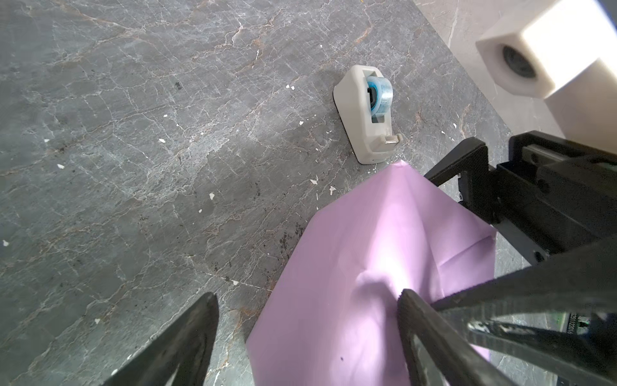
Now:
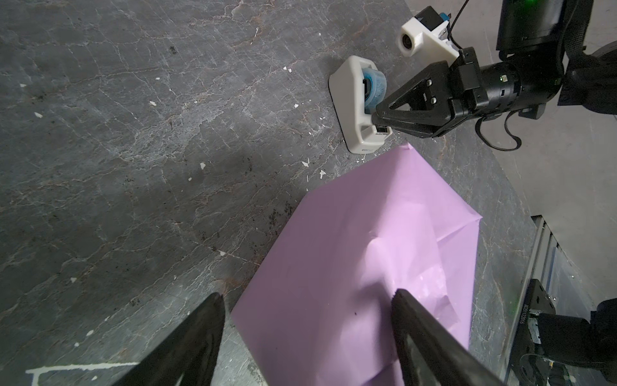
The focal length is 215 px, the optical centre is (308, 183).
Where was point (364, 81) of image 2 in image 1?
[369, 90]
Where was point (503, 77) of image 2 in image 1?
moved
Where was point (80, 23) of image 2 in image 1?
[93, 74]
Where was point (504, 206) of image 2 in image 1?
hidden
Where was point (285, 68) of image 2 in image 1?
[288, 87]
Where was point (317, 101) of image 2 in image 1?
[322, 115]
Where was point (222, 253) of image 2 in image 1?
[235, 282]
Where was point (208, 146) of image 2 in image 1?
[216, 176]
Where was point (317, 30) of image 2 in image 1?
[318, 42]
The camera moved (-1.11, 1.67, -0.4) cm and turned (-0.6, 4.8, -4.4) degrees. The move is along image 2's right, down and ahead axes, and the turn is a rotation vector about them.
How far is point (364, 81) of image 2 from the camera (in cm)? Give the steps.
Match in image 1: (369, 90)
Lens distortion: small, but non-square pixels can throw off triangulation
Estimated depth ≈ 28.4 cm
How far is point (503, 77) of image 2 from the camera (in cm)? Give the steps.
Match in image 1: it moved, so can't triangulate
Estimated depth ≈ 24.0 cm
